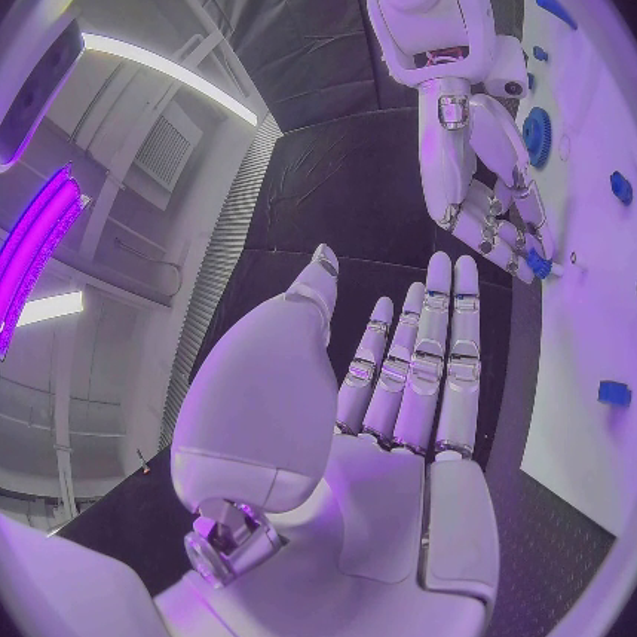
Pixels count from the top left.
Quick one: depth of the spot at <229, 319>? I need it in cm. The spot at <229, 319> sits about 94.5 cm away.
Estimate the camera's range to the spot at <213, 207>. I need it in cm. The spot at <213, 207> sits about 151.8 cm away.
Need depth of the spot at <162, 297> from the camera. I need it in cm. That's 137.1 cm.
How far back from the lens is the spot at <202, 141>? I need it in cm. The spot at <202, 141> sits about 147.1 cm away.
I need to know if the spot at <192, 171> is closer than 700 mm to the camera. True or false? False
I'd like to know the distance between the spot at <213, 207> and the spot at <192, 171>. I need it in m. Somewhere around 0.386 m.
